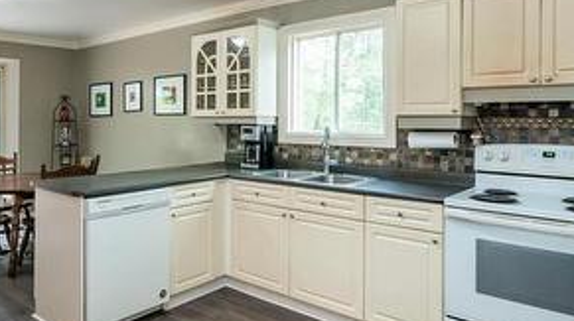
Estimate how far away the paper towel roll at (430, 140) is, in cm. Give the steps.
Edge pixels: (406, 140), (459, 140)
True span ~ 32.9 cm
Apparent span = 459 - 406 = 53 px
Focal length ~ 430 px
Distance from the camera = focal length * true span / apparent span = 430 * 32.9 / 53 = 266.9 cm
